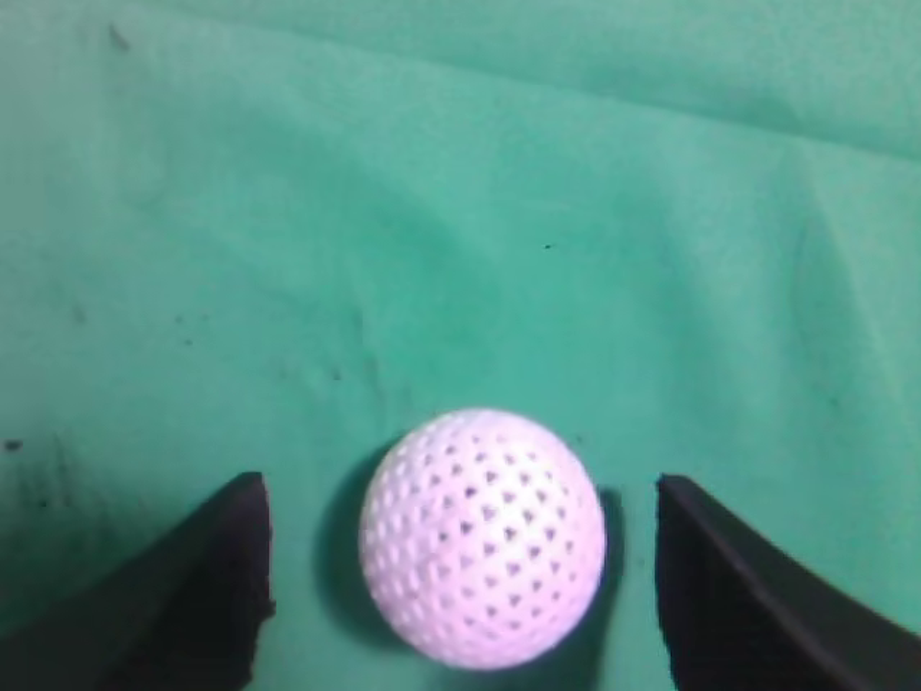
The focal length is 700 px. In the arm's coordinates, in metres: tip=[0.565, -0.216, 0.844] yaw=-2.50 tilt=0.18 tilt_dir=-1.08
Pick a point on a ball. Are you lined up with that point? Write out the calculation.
Ball: pixel (484, 537)
Where the gripper would land: (456, 467)
Gap right in the picture ≈ 0.003 m
Gap up in the picture ≈ -0.002 m
Picture right, in the arm's axes = (cos(yaw), sin(yaw)) = (cos(-2.50), sin(-2.50)) = (-0.801, -0.598)
Picture up, in the arm's axes = (-sin(yaw), cos(yaw)) = (0.598, -0.801)
Move = gap right * picture right + gap up * picture up = 0.003 * (-0.801, -0.598) + (-0.002) * (0.598, -0.801) = (-0.004, 0.000) m
New position = tip + move = (0.565, -0.216) + (-0.004, 0.000) = (0.561, -0.216) m
Length of the move = sqrt((-0.004)^2 + 0.000^2) = 0.004 m
Lined up (within 0.02 m)? 0.004 < 0.02, so yes
